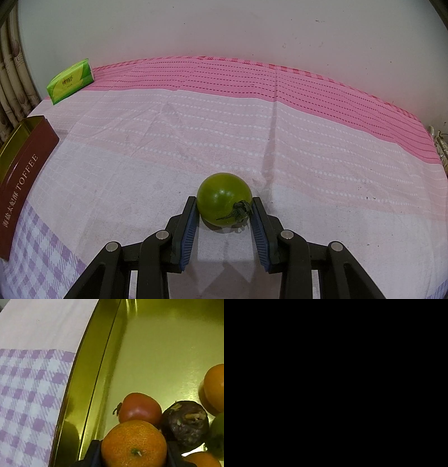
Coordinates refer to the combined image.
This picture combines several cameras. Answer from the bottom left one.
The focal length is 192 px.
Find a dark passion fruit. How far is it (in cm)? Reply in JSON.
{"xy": [186, 423], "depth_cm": 13.1}
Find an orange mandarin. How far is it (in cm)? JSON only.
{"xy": [133, 453], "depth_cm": 9.6}
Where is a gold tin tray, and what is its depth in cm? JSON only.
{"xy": [81, 359], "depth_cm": 14.7}
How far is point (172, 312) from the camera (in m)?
0.204
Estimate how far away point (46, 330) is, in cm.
22.6
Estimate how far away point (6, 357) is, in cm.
22.3
